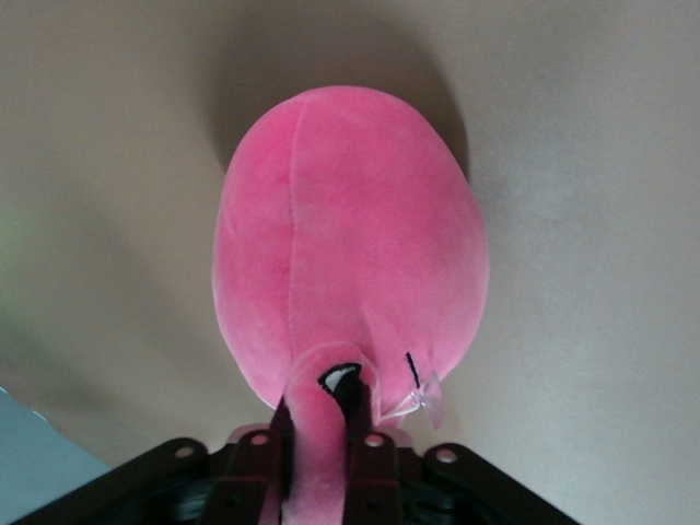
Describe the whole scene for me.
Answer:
A soft, rounded pink plush toy is at the black jaws of a gripper. It has a stitched black and white marking and a small clear plastic piece near its lower edge. Behind it is a plain greyish-beige surface with a shadow on it, and a light blue area shows at the lower left.
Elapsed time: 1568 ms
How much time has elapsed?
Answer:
1568 ms
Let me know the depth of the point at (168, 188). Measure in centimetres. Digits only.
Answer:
29.5
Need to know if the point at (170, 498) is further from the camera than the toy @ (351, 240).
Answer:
no
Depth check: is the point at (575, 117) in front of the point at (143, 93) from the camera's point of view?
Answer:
yes
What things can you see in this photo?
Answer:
A pink plush toy, a black gripper, a plain pale surface and a light blue area at the lower left.
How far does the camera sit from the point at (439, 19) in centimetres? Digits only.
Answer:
18.9
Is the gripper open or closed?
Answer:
Mostly closed, on part of the pink plush.
